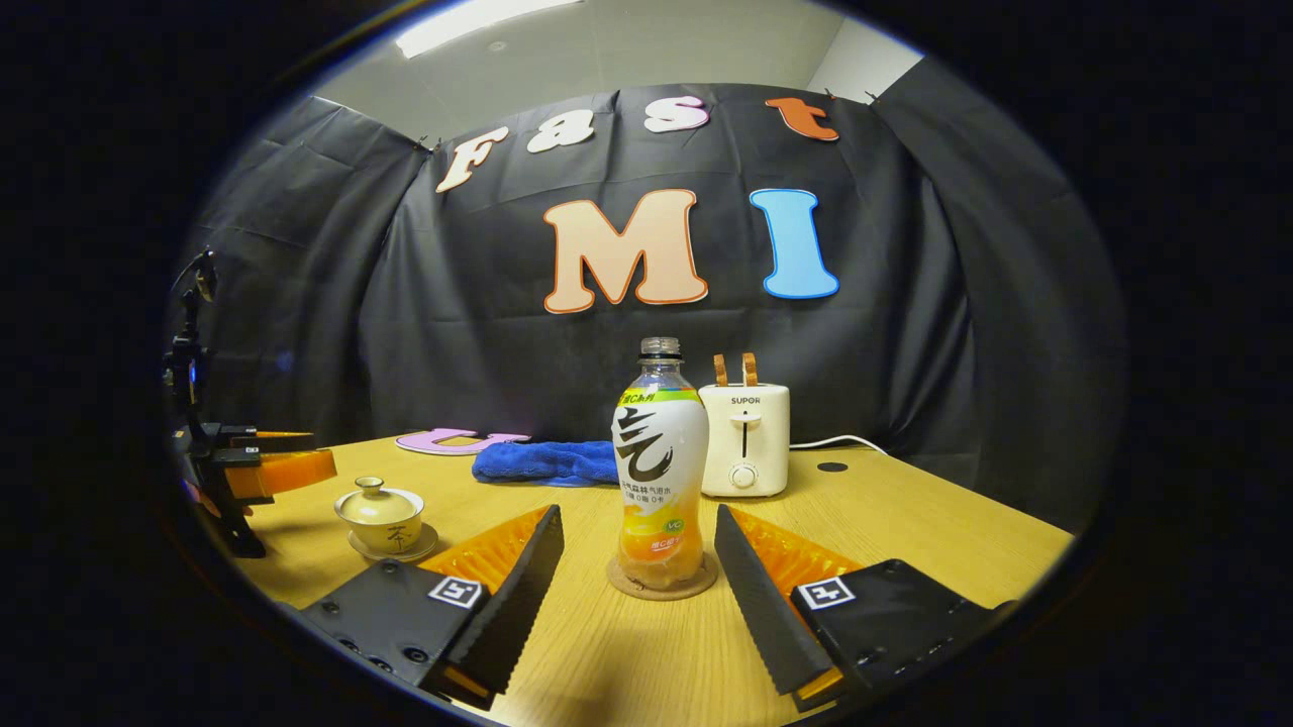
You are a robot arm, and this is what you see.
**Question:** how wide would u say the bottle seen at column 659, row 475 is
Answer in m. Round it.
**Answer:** It's about 0.06 meters across.

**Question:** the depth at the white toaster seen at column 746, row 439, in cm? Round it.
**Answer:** It's roughly 41 centimeters from the lens.

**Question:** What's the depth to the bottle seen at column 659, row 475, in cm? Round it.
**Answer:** Roughly 19 centimeters.

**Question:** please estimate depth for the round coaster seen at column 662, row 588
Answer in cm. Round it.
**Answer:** Around 20 centimeters.

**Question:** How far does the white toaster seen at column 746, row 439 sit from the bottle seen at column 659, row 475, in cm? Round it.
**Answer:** Close to 25 centimeters.

